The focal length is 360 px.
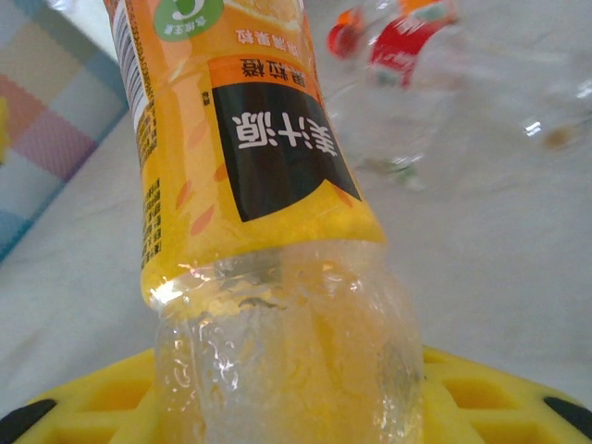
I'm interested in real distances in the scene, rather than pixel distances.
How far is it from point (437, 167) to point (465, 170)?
21 mm

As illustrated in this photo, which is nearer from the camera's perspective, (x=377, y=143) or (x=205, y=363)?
(x=205, y=363)

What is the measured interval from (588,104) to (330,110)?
20.5 cm

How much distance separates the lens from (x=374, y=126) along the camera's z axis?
324 mm

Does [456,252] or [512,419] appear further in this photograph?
[456,252]

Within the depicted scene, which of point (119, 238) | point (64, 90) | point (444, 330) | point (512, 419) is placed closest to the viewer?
point (512, 419)

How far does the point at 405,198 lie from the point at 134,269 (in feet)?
0.954

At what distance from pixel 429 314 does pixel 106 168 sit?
0.497 meters

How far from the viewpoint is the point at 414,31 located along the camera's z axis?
27.0 centimetres

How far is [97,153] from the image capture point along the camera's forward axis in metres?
0.582

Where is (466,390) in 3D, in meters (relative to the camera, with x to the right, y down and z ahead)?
(0.034, 0.032, 0.070)

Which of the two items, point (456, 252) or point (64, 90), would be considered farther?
point (64, 90)

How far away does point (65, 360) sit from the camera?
378 millimetres

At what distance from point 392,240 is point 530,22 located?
22.2 cm

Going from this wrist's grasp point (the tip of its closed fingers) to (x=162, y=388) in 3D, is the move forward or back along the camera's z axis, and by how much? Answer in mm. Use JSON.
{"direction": "back", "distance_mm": 28}

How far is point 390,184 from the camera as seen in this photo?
0.290m

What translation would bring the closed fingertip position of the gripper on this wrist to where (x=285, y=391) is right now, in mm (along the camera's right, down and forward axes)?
(-2, -10, -39)

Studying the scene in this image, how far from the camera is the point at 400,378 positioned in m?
0.061

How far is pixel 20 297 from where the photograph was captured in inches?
18.98

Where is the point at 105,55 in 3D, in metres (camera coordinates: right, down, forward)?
(-0.313, -0.284, 0.608)

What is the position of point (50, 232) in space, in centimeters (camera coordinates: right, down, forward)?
(-35.5, 1.4, 53.0)

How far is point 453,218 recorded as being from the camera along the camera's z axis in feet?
0.829

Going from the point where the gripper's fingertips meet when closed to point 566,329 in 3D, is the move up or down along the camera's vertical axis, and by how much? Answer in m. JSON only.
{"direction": "down", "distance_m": 0.022}

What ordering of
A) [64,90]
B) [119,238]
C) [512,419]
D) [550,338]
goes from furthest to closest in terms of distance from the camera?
[64,90], [119,238], [550,338], [512,419]

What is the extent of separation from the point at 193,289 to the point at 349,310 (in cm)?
2.6

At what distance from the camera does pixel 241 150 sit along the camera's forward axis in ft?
0.223

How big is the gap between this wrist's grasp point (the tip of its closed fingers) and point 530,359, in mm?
168
